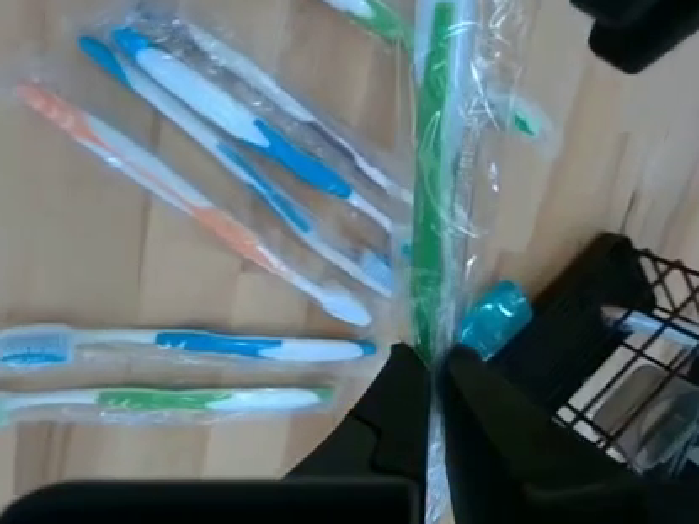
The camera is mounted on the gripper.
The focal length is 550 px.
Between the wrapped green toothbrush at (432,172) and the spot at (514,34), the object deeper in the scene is the spot at (514,34).
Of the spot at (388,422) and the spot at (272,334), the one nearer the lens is the spot at (388,422).
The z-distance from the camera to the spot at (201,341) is 0.269 meters.
